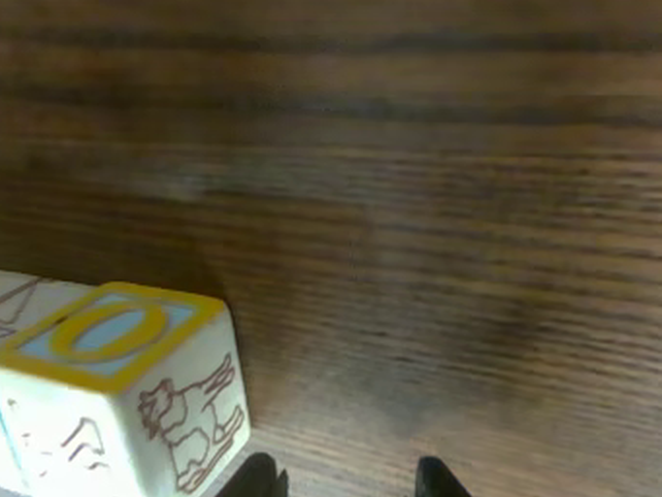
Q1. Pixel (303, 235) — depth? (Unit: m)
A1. 0.102 meters

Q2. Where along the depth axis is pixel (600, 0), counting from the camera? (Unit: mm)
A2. 71 millimeters

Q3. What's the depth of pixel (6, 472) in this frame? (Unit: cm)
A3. 11.3 centimeters

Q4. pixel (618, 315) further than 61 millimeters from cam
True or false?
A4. true

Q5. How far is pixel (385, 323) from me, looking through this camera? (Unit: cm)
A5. 10.2 centimeters

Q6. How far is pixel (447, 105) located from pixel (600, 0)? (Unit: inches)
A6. 0.9 inches

